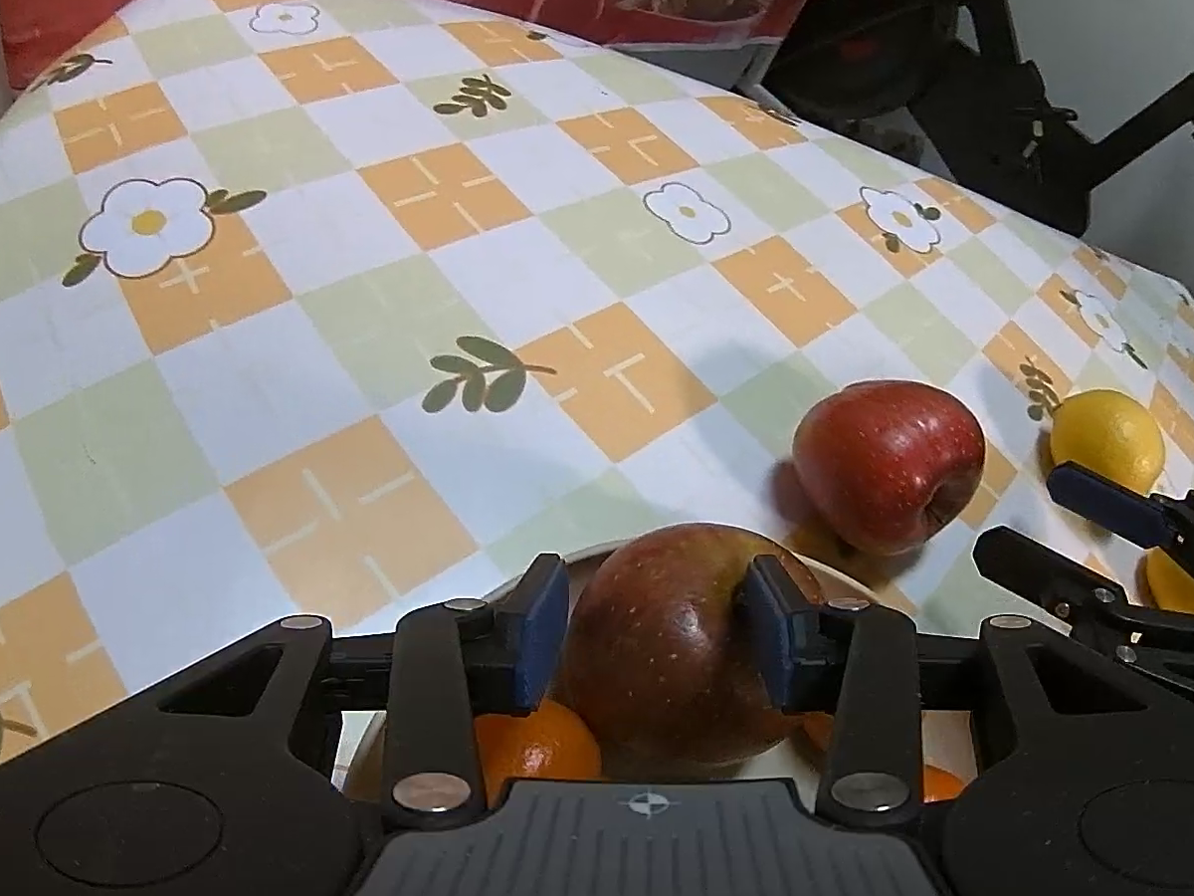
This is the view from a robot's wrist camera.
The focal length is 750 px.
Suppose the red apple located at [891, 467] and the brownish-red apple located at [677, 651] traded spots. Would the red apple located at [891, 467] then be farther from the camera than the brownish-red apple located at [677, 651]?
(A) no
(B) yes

A

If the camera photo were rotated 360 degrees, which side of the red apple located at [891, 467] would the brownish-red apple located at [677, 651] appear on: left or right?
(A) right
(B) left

B

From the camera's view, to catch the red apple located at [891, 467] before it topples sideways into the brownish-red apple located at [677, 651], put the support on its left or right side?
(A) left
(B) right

A

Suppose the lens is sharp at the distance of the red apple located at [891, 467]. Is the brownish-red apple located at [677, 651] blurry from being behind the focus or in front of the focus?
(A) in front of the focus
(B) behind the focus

A

